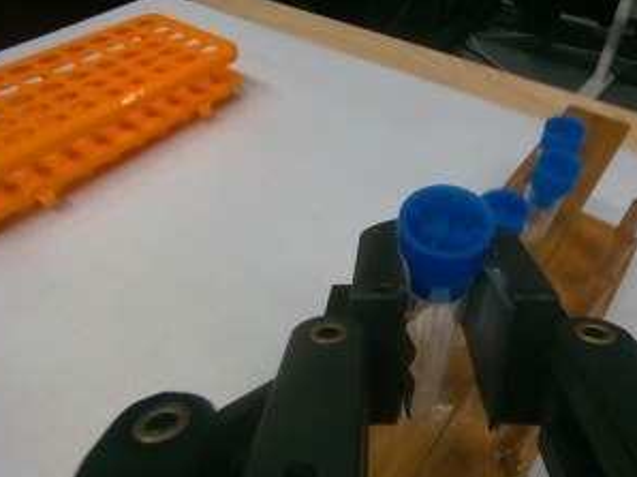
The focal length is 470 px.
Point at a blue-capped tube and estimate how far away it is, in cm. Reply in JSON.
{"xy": [447, 223], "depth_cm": 8.9}
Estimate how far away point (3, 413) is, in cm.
22.8
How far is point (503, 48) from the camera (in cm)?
185.3
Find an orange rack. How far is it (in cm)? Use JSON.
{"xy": [43, 118], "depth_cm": 31.9}
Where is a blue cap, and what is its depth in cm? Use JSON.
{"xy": [507, 202], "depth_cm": 15.0}
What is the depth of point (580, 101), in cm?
46.4
